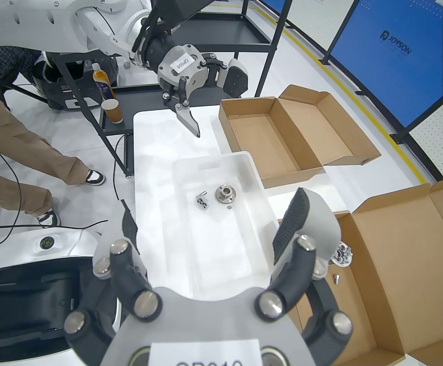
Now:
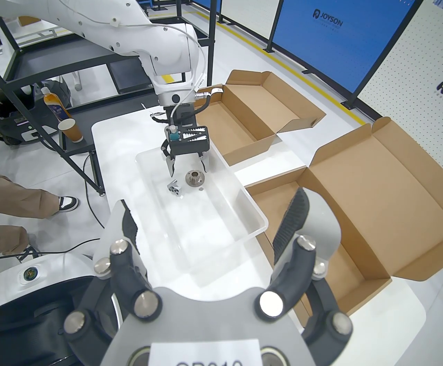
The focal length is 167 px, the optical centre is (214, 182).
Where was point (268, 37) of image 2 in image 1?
[326, 48]
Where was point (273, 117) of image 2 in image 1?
[323, 146]
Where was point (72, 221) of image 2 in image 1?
[95, 196]
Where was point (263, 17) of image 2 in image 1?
[325, 26]
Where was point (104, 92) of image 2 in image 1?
[151, 76]
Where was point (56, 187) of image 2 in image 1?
[87, 159]
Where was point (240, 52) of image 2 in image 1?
[291, 58]
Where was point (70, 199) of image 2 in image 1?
[97, 175]
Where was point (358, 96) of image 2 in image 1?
[410, 132]
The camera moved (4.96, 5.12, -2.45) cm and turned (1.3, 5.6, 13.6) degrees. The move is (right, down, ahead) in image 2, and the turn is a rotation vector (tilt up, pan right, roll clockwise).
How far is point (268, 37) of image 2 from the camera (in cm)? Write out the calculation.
Match in image 1: (326, 48)
Lens distortion: too large to triangulate
Depth ≈ 210.9 cm
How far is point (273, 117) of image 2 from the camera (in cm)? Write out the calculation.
Match in image 1: (323, 146)
Lens distortion: too large to triangulate
Depth ≈ 58.5 cm
